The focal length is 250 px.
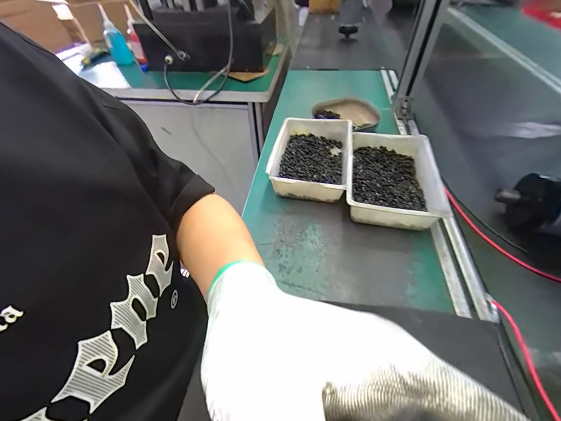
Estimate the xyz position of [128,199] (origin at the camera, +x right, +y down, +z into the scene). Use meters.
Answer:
(-0.111, -0.008, 0.186)

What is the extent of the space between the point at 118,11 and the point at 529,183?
44.44 inches

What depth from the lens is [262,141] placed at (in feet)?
2.85

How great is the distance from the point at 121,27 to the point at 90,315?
1.01m

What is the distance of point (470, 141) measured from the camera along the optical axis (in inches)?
23.67

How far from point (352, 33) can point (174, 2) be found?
0.67 m

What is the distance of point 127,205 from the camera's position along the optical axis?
18.6cm

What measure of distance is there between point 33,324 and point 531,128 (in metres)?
0.85

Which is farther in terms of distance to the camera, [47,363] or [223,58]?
[223,58]

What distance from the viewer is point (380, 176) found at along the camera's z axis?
44.5cm

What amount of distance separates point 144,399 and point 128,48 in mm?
1039

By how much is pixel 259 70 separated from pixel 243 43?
0.281 feet

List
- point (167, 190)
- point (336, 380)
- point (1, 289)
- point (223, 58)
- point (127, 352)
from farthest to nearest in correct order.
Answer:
point (223, 58), point (167, 190), point (127, 352), point (1, 289), point (336, 380)

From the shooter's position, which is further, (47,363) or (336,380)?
(47,363)

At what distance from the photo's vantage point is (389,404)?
79mm

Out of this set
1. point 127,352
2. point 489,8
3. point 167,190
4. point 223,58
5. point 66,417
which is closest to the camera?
point 66,417

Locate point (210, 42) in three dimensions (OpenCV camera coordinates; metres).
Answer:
(-0.231, -0.558, 0.844)

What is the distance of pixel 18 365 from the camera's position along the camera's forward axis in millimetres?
131

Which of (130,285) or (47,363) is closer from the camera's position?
(47,363)

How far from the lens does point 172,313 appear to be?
0.27 metres

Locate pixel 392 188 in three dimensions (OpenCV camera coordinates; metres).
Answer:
(0.188, -0.036, 0.426)

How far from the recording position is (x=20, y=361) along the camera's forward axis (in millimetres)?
132

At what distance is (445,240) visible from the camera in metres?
0.38
